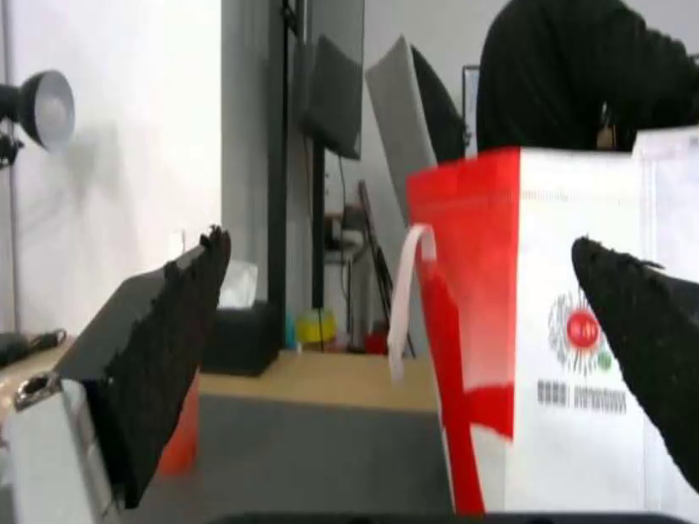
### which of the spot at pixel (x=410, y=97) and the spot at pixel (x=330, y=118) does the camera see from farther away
The spot at pixel (x=410, y=97)

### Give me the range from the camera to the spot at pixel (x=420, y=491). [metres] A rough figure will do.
About 0.5 m

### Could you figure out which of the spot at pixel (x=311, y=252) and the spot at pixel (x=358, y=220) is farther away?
The spot at pixel (x=358, y=220)

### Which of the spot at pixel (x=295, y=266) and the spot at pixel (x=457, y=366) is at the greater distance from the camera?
The spot at pixel (x=295, y=266)

